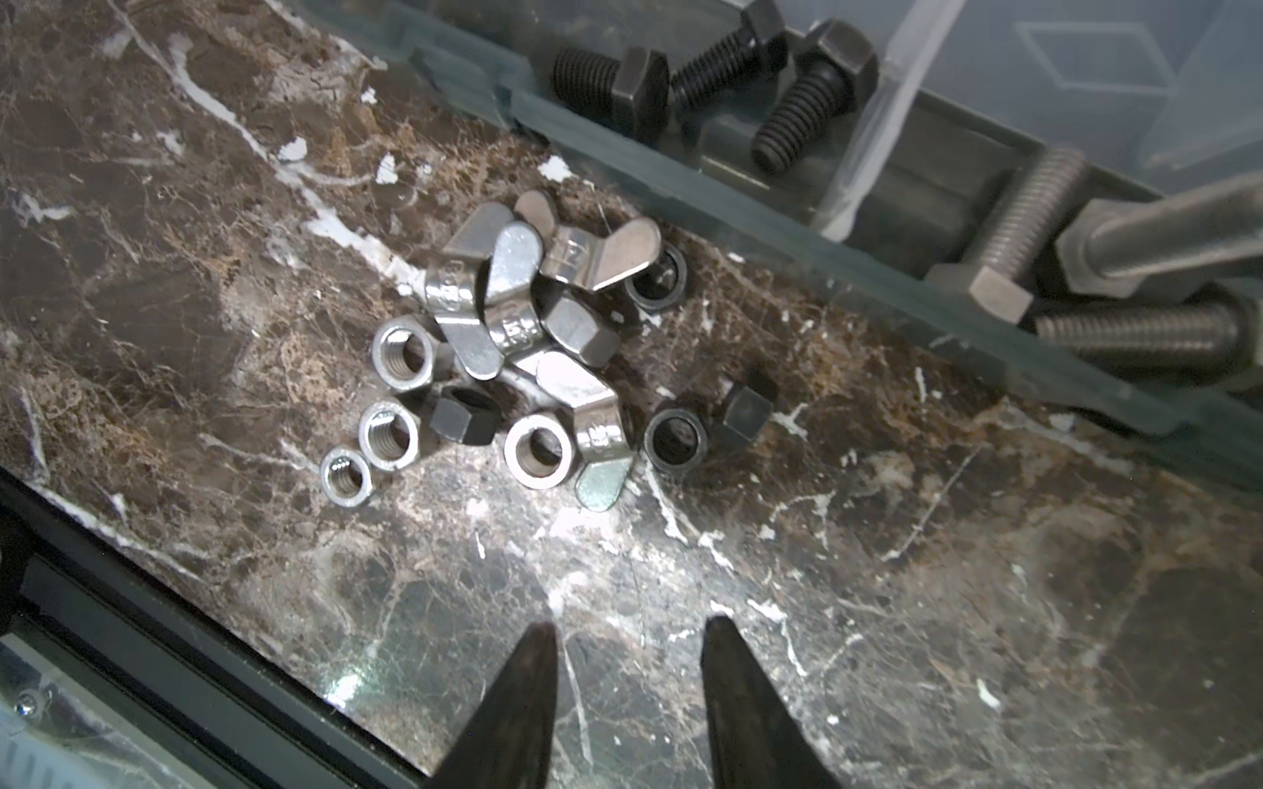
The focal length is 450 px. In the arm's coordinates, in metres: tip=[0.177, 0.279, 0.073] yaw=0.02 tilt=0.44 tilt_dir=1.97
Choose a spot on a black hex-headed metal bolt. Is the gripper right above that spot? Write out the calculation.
Black hex-headed metal bolt: pixel (835, 56)
Spot straight below the gripper: (657, 533)
Gap right in the image ≈ 0.049 m
Gap up in the image ≈ 0.130 m
Image right, in the arm's axes = (cos(yaw), sin(yaw)) = (cos(0.02), sin(0.02)) = (1.000, 0.020)
Image up, in the arm's axes = (-sin(yaw), cos(yaw)) = (-0.020, 1.000)
Move = gap right * image right + gap up * image up = 0.049 * (1.000, 0.020) + 0.130 * (-0.020, 1.000) = (0.046, 0.131) m
Goal = tip + move = (0.177, 0.279) + (0.046, 0.131) = (0.223, 0.410) m
Length of the move = sqrt(0.046^2 + 0.131^2) = 0.139 m
Lined up (within 0.02 m)? 0.139 >= 0.02, so no
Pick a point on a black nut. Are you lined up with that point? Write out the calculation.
Black nut: pixel (467, 417)
Spot straight below the gripper: (657, 533)
Gap right in the image ≈ -0.059 m
Gap up in the image ≈ 0.039 m
Image right, in the arm's axes = (cos(yaw), sin(yaw)) = (cos(0.02), sin(0.02)) = (1.000, 0.020)
Image up, in the arm's axes = (-sin(yaw), cos(yaw)) = (-0.020, 1.000)
Move = gap right * image right + gap up * image up = -0.059 * (1.000, 0.020) + 0.039 * (-0.020, 1.000) = (-0.060, 0.038) m
Goal = tip + move = (0.177, 0.279) + (-0.060, 0.038) = (0.117, 0.317) m
Length of the move = sqrt((-0.060)^2 + 0.038^2) = 0.071 m
Lined up (within 0.02 m)? 0.071 >= 0.02, so no
